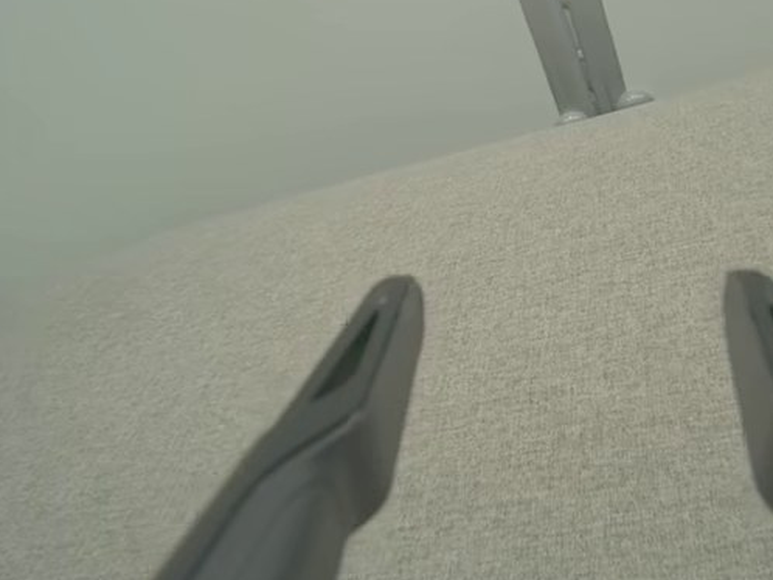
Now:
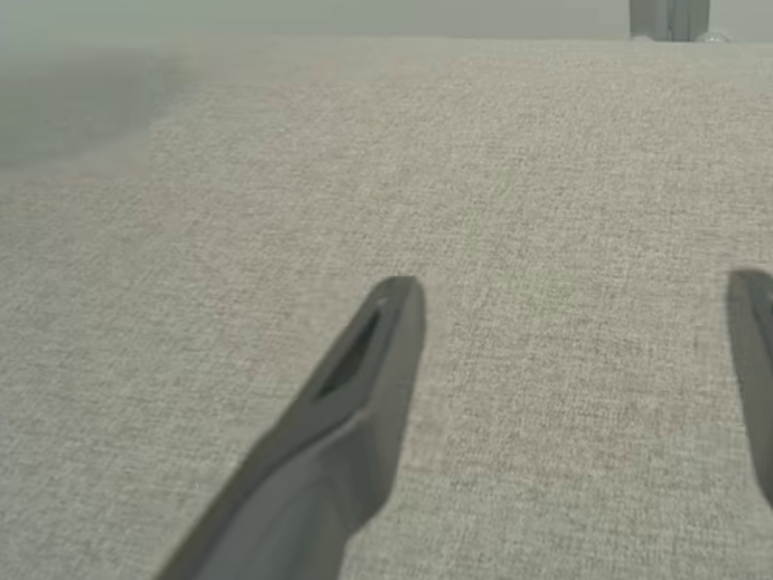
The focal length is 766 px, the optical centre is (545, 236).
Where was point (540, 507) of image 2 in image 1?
[504, 531]
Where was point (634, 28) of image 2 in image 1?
[558, 104]
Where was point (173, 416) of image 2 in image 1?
hidden
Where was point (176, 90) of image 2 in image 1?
[170, 279]
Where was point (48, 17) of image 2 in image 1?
[48, 238]
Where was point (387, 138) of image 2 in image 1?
[347, 274]
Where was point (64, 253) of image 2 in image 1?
[108, 439]
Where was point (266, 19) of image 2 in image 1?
[239, 187]
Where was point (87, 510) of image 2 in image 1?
out of view
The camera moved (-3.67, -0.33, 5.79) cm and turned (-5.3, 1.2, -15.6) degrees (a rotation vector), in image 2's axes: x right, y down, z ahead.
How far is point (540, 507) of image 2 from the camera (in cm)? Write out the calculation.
Match in image 1: (504, 531)
Lens distortion: small
Corrected for the turn = (504, 531) rotated by (5.3, -1.2, 15.6) degrees = (423, 430)
Parallax in x = 423 - 540 = -117 px
Pixels from centre = 423 - 545 = -122 px
Depth = (focal length × move right - pixels from centre × move ahead) / parallax = (766 × (-3.67) - (-122) × 5.79) / (-117) = (-2811.22 - (-706.38)) / (-117) = -2104.84 / (-117) = 18.0 cm
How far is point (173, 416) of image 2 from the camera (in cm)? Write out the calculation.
Match in image 1: hidden, so can't triangulate
Estimated depth ≈ 21.0 cm
